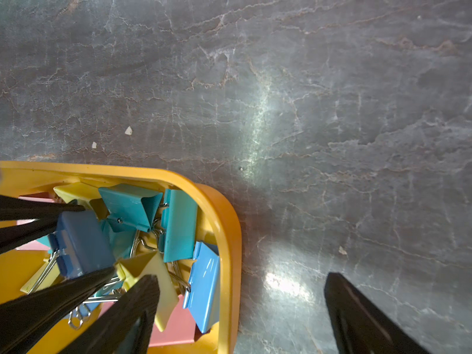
> pointing line of jaws within 0.031 m of the teal clip at pixel x=176, y=245
Reply YES or NO.
NO.
> How far should you strafe to line up with the yellow clip at pixel x=78, y=191? (Unit: m) Reply in plain English.
0.155 m to the left or so.
> how far away is the yellow clip at pixel x=78, y=191 from the camera in this shot
(Unit: m) Reply in plain English.
The depth is 0.190 m.
> Looking down the gripper's axis, how far ahead of the tips is the teal clip at pixel x=176, y=245? (Unit: m) Reply in plain English.
The teal clip at pixel x=176, y=245: 0.051 m.
